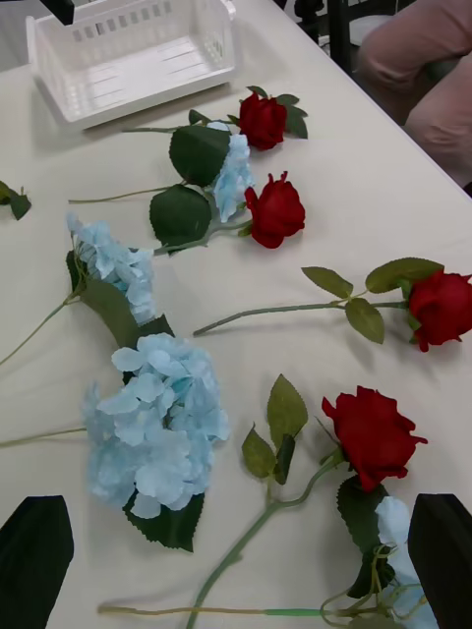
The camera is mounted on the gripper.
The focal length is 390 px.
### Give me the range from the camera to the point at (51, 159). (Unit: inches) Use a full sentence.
In this image, the depth of the point at (51, 159) is roughly 28.0 in.

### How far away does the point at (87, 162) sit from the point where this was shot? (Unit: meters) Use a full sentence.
Measured from the camera, the point at (87, 162) is 0.691 m away.

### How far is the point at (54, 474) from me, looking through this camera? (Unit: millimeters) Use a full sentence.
The camera is separated from the point at (54, 474) by 410 mm.

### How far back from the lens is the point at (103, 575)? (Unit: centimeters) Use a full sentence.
From where the picture was taken, the point at (103, 575) is about 35.5 cm away.

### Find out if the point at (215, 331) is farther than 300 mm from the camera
Yes.

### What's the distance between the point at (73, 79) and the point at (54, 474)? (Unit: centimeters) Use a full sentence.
The distance separating the point at (73, 79) and the point at (54, 474) is roughly 82.1 cm.

